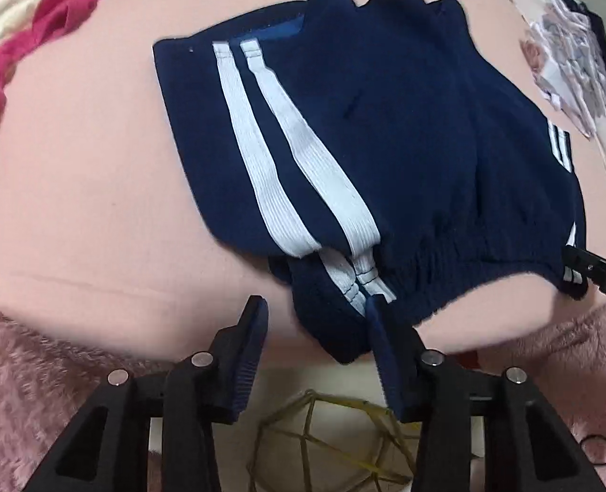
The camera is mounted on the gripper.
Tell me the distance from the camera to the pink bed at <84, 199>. The z-distance from the camera to the pink bed at <84, 199> is 10.9 centimeters.
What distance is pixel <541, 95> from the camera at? Seen from the camera, pixel <541, 95> lies at a depth of 27.2 centimeters.
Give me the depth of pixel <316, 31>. The camera sees pixel <316, 31> at a depth of 14.0 centimeters.
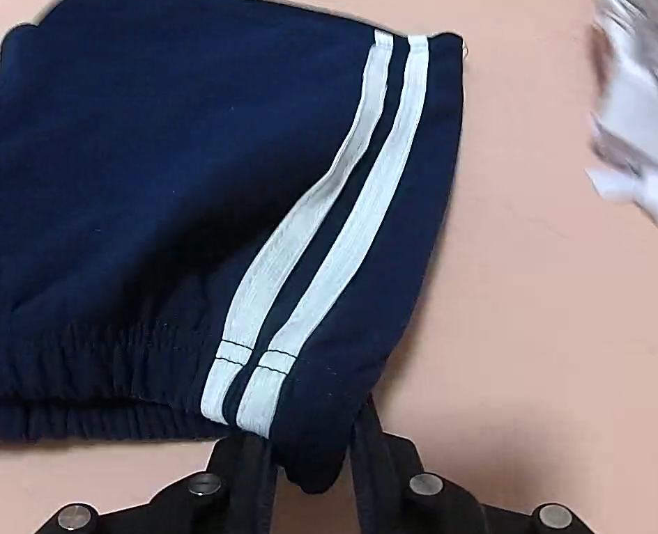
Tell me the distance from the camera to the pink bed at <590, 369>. The z-distance from the camera to the pink bed at <590, 369> is 12.0 centimeters.
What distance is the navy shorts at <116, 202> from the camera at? Seen from the camera, the navy shorts at <116, 202> lie at a depth of 13.6 centimeters.
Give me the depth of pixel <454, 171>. The camera sees pixel <454, 171> at a depth of 15.2 centimeters.
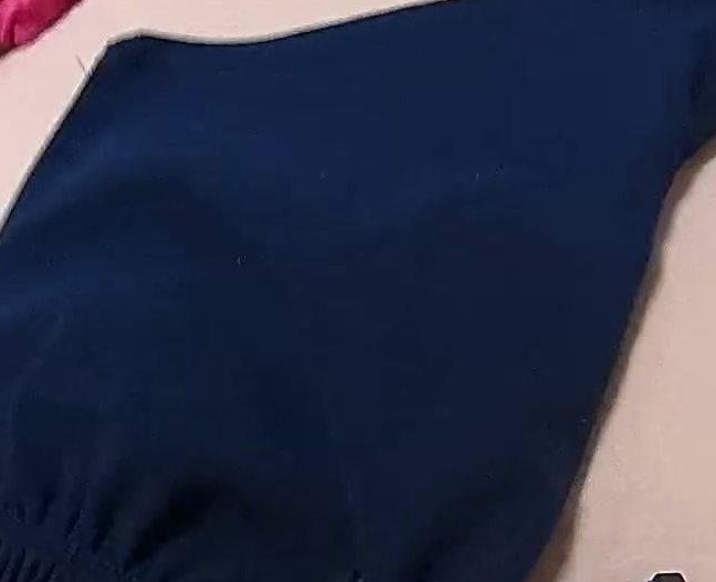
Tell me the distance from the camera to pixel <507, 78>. The z-distance from the camera to pixel <507, 78> is 19.5 centimeters.
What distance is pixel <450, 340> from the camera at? Seen from the camera, pixel <450, 340> lies at a depth of 15.4 centimeters.
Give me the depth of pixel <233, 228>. The camera sees pixel <233, 228> at a depth of 18.8 centimeters.
